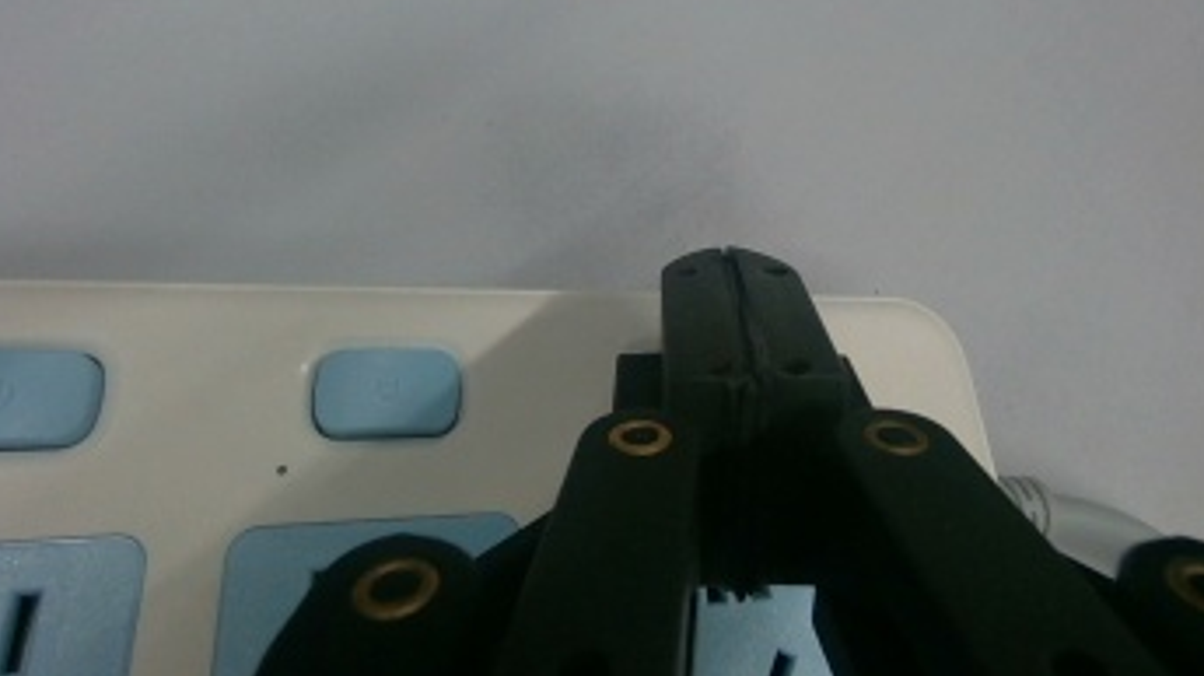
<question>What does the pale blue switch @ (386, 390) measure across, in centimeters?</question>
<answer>About 1.2cm.</answer>
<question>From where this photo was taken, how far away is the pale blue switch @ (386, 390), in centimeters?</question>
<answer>Approximately 10.0cm.</answer>
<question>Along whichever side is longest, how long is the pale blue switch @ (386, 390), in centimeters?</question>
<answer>Around 1.8cm, longest side.</answer>
